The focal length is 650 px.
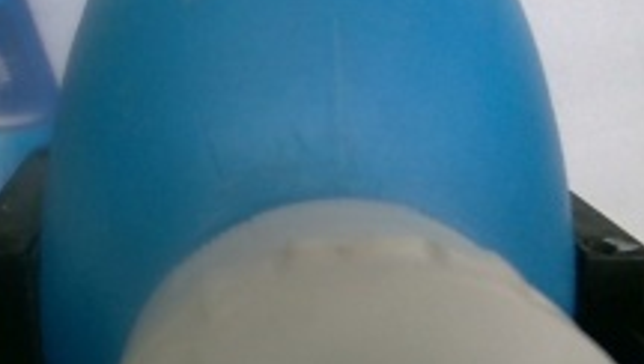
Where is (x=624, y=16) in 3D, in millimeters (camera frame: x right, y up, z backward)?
(184, 104, -434)

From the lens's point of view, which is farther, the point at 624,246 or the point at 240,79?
the point at 624,246

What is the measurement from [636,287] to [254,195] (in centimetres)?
5.6

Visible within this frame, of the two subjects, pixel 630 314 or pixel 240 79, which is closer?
pixel 240 79

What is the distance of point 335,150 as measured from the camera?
0.255 ft

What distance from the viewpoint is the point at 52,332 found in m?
0.08

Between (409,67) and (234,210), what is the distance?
0.03m

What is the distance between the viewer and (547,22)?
0.43 metres

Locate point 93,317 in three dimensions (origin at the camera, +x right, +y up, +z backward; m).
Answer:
(-0.028, -0.017, -0.078)

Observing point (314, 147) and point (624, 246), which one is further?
point (624, 246)

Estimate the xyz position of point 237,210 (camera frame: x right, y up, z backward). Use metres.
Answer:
(-0.010, -0.003, -0.075)

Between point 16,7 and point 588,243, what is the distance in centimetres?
33.6

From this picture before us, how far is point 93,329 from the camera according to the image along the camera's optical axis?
0.257ft

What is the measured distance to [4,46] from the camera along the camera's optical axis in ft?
0.99

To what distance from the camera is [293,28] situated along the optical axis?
8.2cm

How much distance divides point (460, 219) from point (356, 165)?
0.047ft

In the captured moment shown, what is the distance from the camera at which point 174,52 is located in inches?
3.16

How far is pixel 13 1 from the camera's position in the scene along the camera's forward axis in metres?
0.34

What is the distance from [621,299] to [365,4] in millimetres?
54

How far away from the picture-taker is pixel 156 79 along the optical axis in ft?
0.26

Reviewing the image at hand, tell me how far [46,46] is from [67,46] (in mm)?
13
